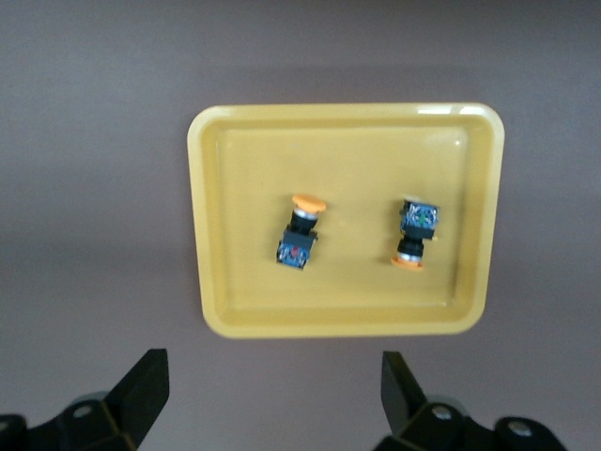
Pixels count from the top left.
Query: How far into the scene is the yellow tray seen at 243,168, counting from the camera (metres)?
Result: 0.414 m.
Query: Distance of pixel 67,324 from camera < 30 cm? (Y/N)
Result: N.
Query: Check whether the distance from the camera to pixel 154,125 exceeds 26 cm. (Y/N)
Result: Y.
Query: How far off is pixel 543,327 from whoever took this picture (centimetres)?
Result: 46.5 cm.
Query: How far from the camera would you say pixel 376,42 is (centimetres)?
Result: 38.3 cm.
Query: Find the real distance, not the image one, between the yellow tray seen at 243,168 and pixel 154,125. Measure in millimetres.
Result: 108 mm.
